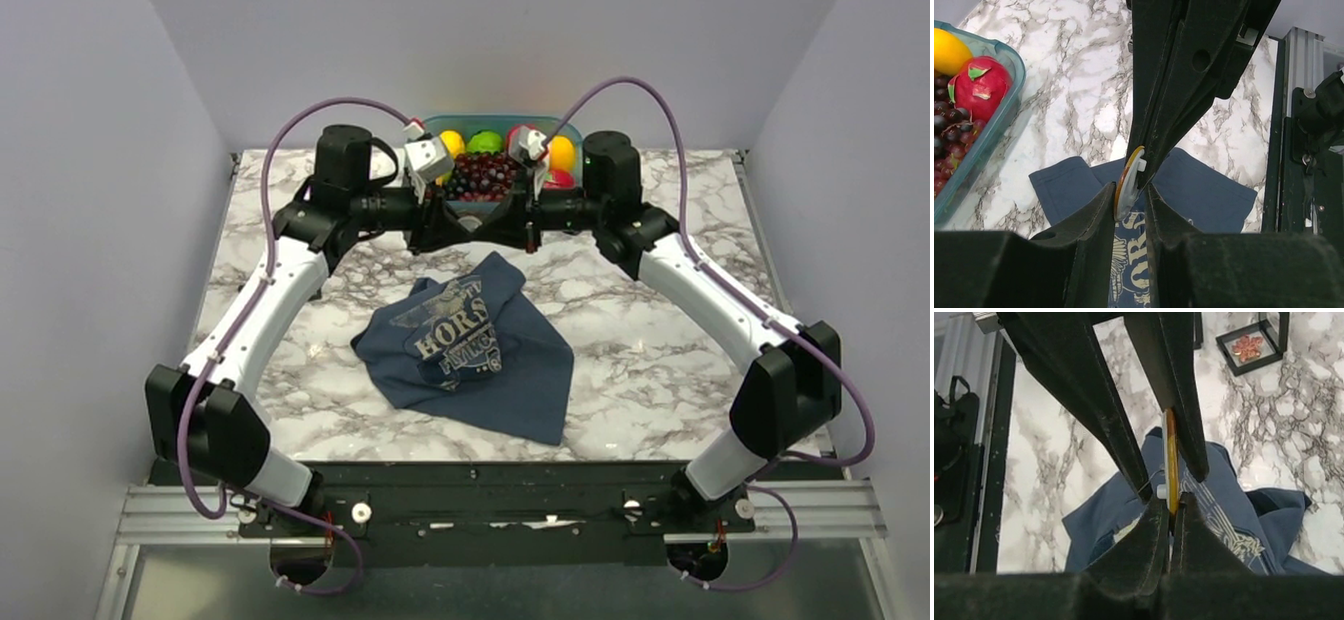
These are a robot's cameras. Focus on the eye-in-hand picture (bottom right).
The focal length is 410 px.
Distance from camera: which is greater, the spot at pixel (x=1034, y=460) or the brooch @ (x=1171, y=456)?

The spot at pixel (x=1034, y=460) is further.

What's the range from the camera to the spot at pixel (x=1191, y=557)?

Close to 8.7 cm.

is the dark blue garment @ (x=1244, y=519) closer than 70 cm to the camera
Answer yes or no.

Yes

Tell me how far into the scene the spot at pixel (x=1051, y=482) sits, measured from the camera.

The spot at pixel (x=1051, y=482) sits about 52.2 cm away.

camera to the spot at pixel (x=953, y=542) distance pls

Approximately 51.5 cm.

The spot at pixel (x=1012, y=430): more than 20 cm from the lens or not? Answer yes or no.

Yes

